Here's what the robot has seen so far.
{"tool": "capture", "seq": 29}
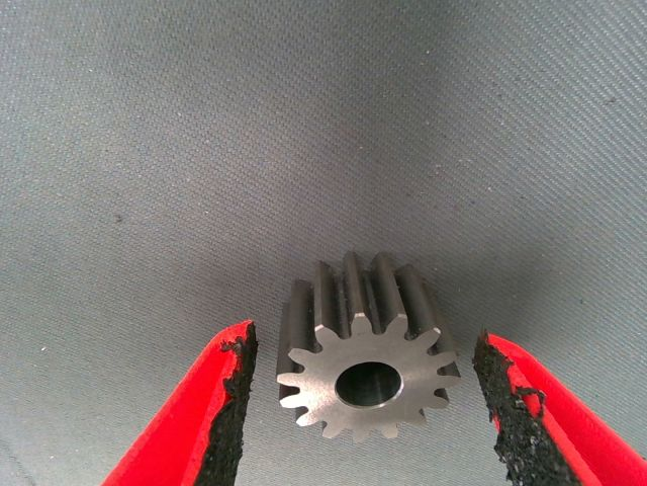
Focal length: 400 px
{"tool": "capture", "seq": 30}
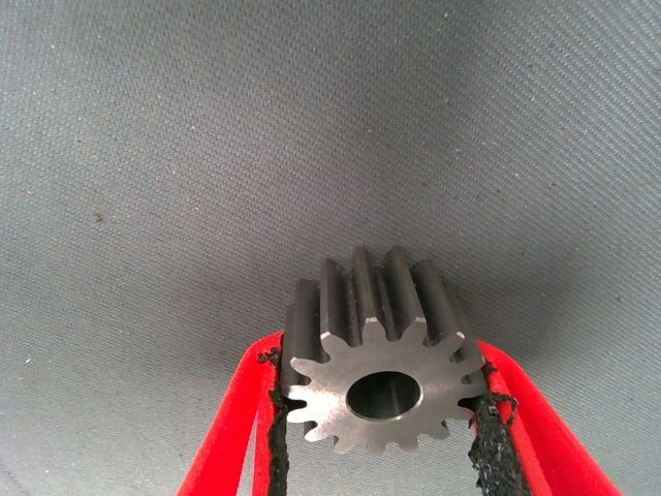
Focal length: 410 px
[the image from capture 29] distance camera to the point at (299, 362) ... 8 centimetres
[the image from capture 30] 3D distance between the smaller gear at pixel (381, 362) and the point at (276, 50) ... 6 centimetres
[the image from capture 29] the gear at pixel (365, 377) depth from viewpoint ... 10 centimetres
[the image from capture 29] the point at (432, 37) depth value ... 8 centimetres
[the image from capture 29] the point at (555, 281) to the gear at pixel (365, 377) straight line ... 6 centimetres
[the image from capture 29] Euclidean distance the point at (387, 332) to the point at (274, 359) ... 5 centimetres
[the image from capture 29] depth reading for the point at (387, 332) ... 8 centimetres
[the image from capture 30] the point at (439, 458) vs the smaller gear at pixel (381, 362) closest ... the smaller gear at pixel (381, 362)
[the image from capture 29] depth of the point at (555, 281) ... 11 centimetres
